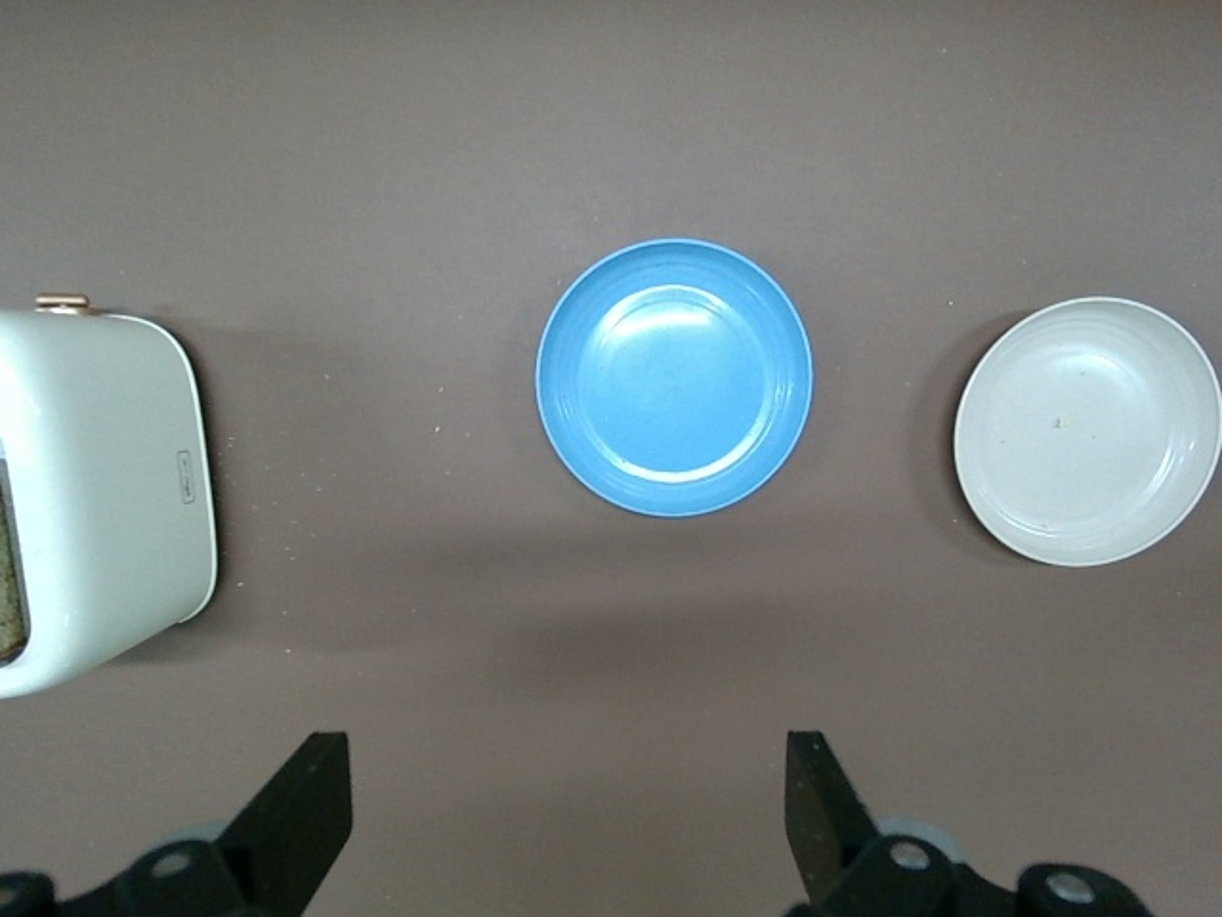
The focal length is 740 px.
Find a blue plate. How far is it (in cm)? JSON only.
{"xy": [676, 371], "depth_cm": 54.6}
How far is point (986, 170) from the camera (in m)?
0.534
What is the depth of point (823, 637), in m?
0.580
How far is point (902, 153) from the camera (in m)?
0.533
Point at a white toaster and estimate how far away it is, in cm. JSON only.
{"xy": [107, 539], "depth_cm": 43.8}
